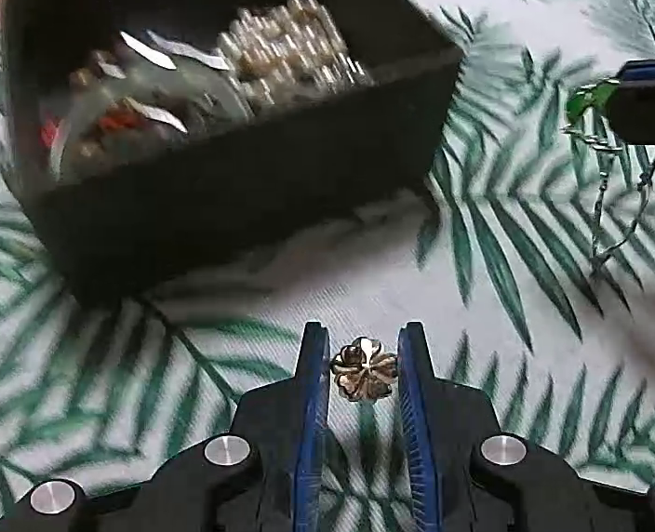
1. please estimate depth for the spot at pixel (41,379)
about 15.2 centimetres
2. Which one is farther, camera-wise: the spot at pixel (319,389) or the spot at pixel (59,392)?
the spot at pixel (59,392)
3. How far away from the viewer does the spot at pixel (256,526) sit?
about 7.4 centimetres
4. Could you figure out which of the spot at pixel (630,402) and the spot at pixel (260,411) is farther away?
the spot at pixel (630,402)
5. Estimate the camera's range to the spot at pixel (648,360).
about 16.5 centimetres
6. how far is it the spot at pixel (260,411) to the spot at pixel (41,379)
about 9.1 centimetres
